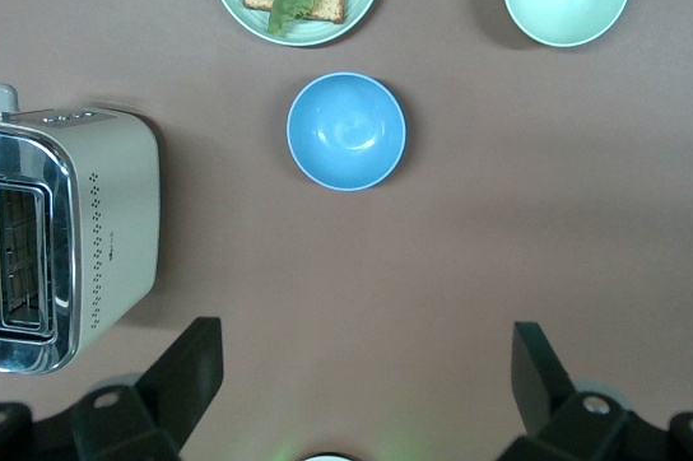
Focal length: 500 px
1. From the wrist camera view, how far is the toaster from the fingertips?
About 41.8 cm
